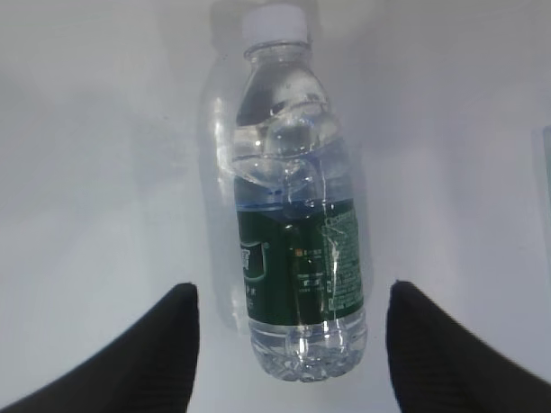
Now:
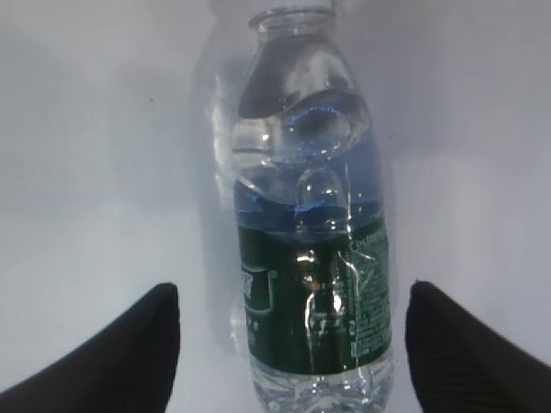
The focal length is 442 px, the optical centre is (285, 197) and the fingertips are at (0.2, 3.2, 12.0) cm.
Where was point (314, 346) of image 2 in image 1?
[300, 302]
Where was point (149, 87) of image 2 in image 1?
[164, 105]
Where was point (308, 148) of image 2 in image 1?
[290, 145]
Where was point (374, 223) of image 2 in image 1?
[344, 205]
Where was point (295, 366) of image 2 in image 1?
[285, 319]
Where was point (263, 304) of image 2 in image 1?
[258, 272]
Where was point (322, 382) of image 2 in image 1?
[307, 331]
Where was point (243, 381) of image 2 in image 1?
[246, 355]
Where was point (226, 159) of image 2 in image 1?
[226, 163]
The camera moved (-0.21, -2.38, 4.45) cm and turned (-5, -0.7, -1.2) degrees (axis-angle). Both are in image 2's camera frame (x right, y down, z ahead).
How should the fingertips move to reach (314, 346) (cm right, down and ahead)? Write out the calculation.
In image 1: (300, 302)
Lens distortion: small
Corrected for the turn = (300, 302) rotated by (5, 0.7, 1.2) degrees = (303, 262)
Parallax in y = 262 - 346 = -84 px
Pixels from centre = 262 - 197 = 65 px
Depth = (focal length * move down - pixels from centre * move ahead) / parallax = (442 * (-2.38) - 65 * 4.45) / (-84) = (-1051.96 - 289.25) / (-84) = -1341.21 / (-84) = 16.0 cm
Right of the camera = (x - centre x) * depth / focal length = (314 - 285) * 16.0 / 442 = 1.0 cm
Down from the camera = (y - centre y) * depth / focal length = (346 - 197) * 16.0 / 442 = 5.4 cm
Offset = (right, down, depth) - fingertips = (1.0, 5.4, 16.0) - (0.2, 3.2, 12.0) = (0.8, 2.2, 4.0) cm
Would the fingertips close on that exact spot? no
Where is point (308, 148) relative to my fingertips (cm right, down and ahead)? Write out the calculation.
In image 1: (290, 145)
Lens distortion: small
Corrected for the turn = (290, 145) rotated by (5, 0.7, 1.2) degrees = (297, 106)
Parallax in y = 106 - 148 = -42 px
Pixels from centre = 106 - 197 = -91 px
Depth = (focal length * move down - pixels from centre * move ahead) / parallax = (442 * (-2.38) - (-91) * 4.45) / (-42) = (-1051.96 - (-404.95)) / (-42) = -647.01 / (-42) = 15.4 cm
Right of the camera = (x - centre x) * depth / focal length = (308 - 285) * 15.4 / 442 = 0.8 cm
Down from the camera = (y - centre y) * depth / focal length = (148 - 197) * 15.4 / 442 = -1.7 cm
Offset = (right, down, depth) - fingertips = (0.8, -1.7, 15.4) - (0.2, 3.2, 12.0) = (0.6, -4.9, 3.4) cm
Would the fingertips close on that exact spot? no
